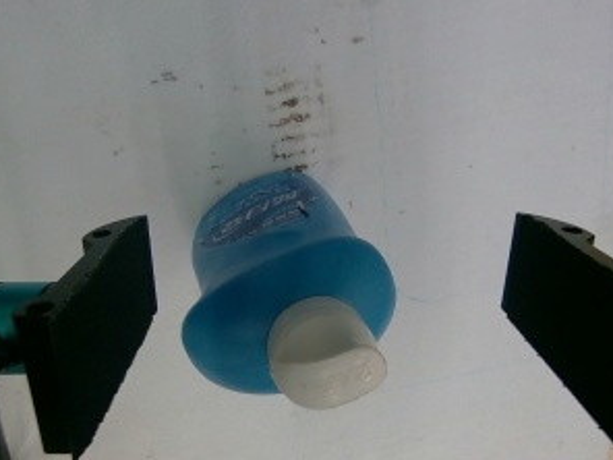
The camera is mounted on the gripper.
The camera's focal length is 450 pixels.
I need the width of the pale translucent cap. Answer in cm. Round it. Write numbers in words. Three centimetres.
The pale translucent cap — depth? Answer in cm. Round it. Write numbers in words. Thirteen centimetres.
